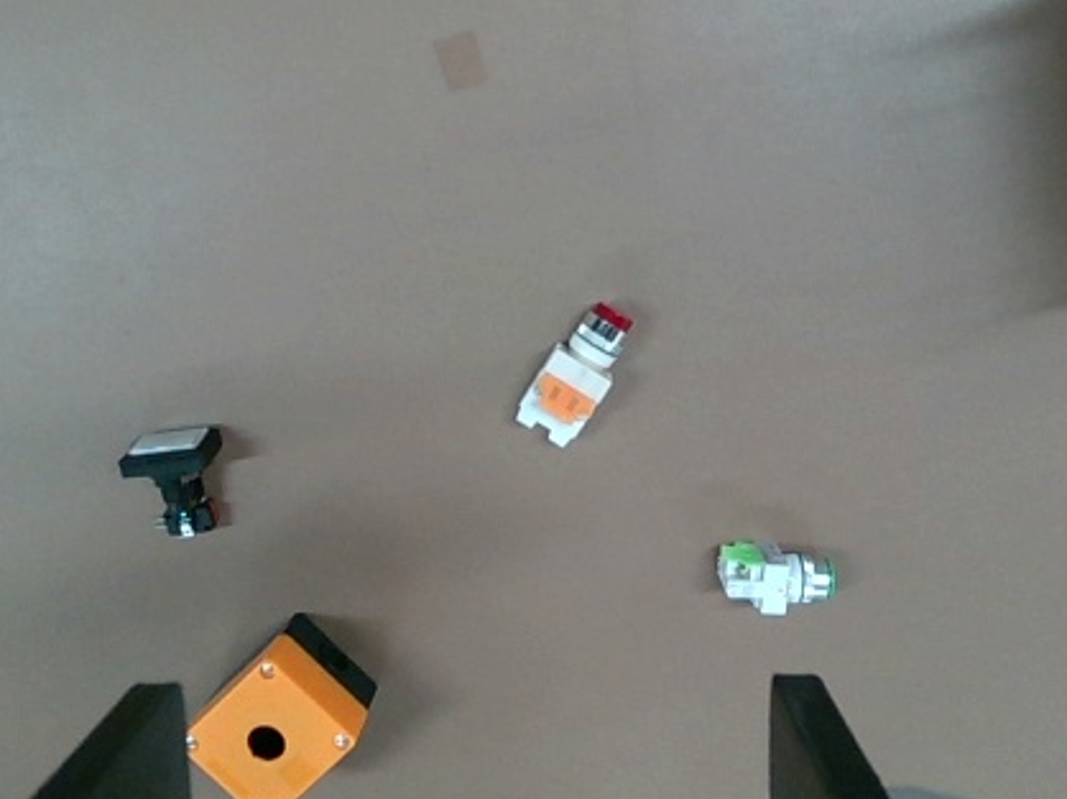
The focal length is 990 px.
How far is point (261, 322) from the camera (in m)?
0.587
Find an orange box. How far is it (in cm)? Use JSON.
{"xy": [279, 723], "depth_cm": 55.6}
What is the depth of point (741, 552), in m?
0.585
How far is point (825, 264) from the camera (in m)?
0.570
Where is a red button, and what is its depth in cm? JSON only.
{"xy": [578, 376], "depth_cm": 55.8}
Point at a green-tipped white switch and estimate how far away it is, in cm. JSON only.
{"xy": [772, 575], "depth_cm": 56.5}
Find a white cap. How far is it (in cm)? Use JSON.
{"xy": [177, 468], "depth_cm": 57.0}
